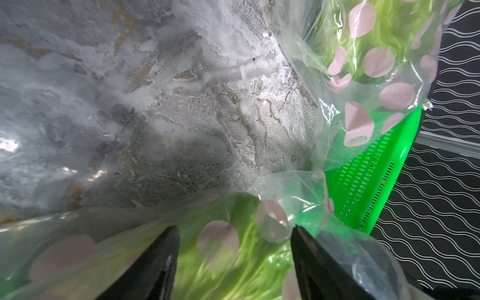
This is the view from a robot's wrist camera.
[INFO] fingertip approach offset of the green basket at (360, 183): 0.162 meters
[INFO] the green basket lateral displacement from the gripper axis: 0.212 meters to the right
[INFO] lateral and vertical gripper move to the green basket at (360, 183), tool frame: 0.212 meters to the right, 0.101 meters down
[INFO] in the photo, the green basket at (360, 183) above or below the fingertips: above
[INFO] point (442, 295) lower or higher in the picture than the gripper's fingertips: lower
